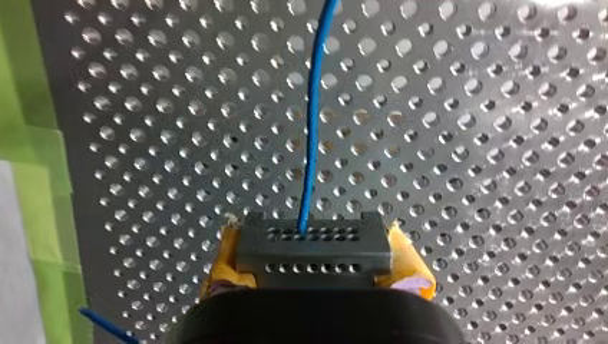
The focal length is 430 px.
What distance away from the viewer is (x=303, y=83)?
25.1 centimetres

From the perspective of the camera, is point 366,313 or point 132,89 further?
point 132,89

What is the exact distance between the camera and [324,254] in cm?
11.4

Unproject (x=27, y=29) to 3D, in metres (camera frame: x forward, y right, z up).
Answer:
(0.255, -0.164, 0.091)

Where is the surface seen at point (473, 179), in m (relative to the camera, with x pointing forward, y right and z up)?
(0.265, 0.103, 0.003)

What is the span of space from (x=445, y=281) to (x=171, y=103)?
0.216m

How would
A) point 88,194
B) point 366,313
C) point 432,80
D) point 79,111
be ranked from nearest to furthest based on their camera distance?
point 366,313 < point 432,80 < point 79,111 < point 88,194

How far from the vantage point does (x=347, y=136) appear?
26.2 cm

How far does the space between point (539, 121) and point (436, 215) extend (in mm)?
81

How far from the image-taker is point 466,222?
0.913ft

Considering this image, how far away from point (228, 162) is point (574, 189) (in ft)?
0.698

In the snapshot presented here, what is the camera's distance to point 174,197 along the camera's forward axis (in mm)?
294

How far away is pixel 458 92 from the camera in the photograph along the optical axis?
0.244 metres

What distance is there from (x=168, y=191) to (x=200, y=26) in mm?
110

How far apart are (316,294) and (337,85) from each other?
18.5cm

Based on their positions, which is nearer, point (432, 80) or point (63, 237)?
point (432, 80)

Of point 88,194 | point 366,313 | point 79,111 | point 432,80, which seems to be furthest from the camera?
point 88,194

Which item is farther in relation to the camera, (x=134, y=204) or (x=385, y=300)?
(x=134, y=204)

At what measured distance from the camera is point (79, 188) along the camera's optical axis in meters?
0.297

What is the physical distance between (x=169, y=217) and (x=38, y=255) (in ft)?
0.376

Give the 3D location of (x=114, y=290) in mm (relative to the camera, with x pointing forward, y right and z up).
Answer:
(333, -147, -81)

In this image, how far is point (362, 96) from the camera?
25.1 cm

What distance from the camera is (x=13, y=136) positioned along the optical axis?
286 millimetres
